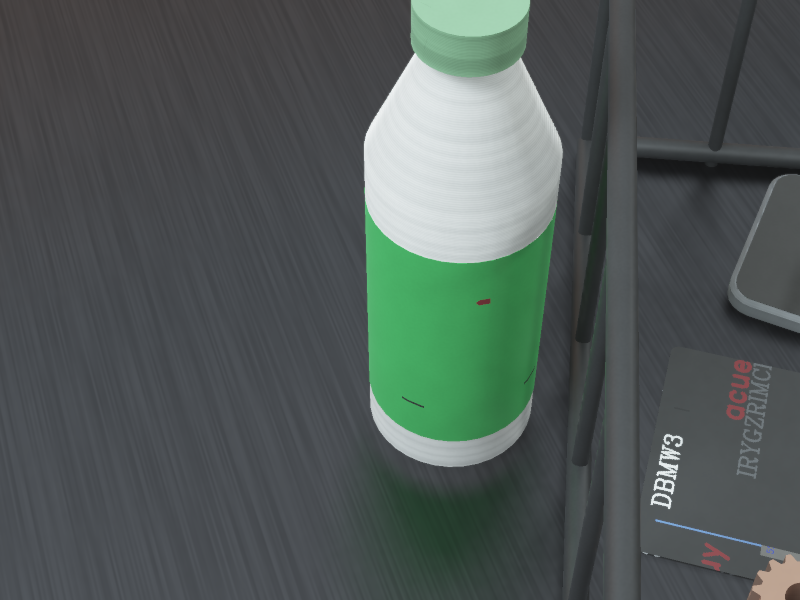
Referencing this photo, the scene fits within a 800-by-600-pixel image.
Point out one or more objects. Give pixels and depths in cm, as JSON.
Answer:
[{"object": "bottle", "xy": [459, 235], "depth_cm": 37.7}]

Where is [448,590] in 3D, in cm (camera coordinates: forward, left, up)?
(43.4, -1.5, -9.1)

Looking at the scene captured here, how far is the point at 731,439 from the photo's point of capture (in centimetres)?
47.0

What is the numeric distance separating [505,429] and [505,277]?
0.080 meters

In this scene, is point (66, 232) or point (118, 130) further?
point (118, 130)

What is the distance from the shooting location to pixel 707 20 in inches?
24.20

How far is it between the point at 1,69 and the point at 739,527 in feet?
1.174

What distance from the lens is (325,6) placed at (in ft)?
2.036

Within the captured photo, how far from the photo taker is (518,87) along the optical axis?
14.31 inches

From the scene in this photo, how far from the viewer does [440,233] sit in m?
0.377

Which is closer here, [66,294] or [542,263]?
[542,263]

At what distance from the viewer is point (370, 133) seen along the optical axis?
1.273 feet

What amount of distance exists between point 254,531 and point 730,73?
0.243 m

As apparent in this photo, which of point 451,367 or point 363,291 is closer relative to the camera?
point 451,367

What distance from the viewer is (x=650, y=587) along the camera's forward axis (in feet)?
1.426

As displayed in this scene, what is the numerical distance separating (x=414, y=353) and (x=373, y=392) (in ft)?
0.149

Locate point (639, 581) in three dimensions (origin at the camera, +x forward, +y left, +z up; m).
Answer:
(0.300, -0.052, -0.061)

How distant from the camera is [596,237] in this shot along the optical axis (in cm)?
44.5
